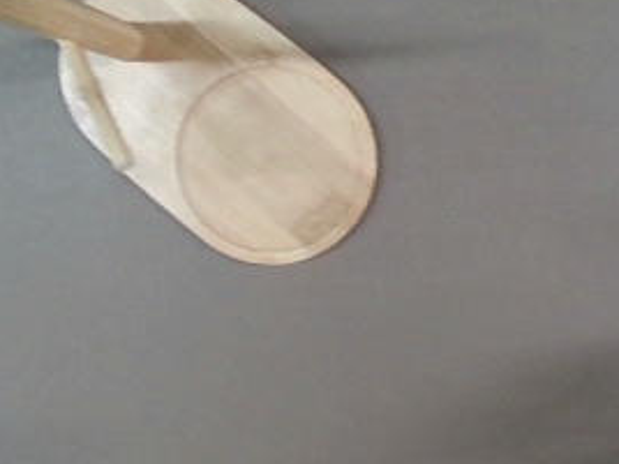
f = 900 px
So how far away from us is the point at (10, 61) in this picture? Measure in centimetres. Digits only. 63.0
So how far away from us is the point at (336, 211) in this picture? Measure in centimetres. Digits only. 60.2
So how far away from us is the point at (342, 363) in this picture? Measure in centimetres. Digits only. 62.1
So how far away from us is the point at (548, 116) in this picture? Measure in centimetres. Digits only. 58.8
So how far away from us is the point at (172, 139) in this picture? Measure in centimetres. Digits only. 61.2
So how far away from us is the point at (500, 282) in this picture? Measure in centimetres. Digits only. 60.2
